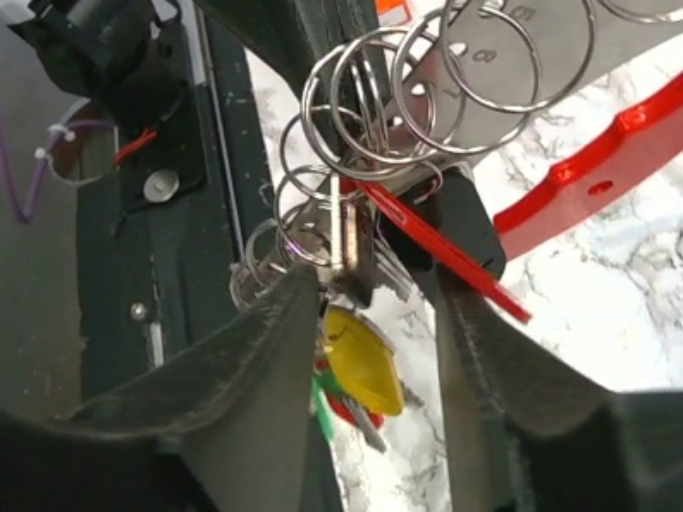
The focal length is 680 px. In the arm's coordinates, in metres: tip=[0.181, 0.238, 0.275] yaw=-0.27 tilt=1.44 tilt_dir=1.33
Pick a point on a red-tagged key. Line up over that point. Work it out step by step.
Red-tagged key: at (381, 195)
Spot straight below the gripper: (374, 278)
Error right in the picture ≈ 0.010 m
Error up in the picture ≈ 0.001 m
Picture right, in the arm's axes = (cos(yaw), sin(yaw)) = (cos(-0.27), sin(-0.27)) = (0.964, -0.267)
Picture up, in the arm's axes = (-sin(yaw), cos(yaw)) = (0.267, 0.964)
Move = error right · picture right + error up · picture up = 0.010 · (0.964, -0.267) + 0.001 · (0.267, 0.964) = (0.010, -0.002) m
New position = tip + move = (0.181, 0.238) + (0.010, -0.002) = (0.191, 0.236) m
Distance to move = √(0.010² + (-0.002)²) = 0.010 m
Lined up to begin with (within 0.02 m)? 0.010 < 0.02, so yes
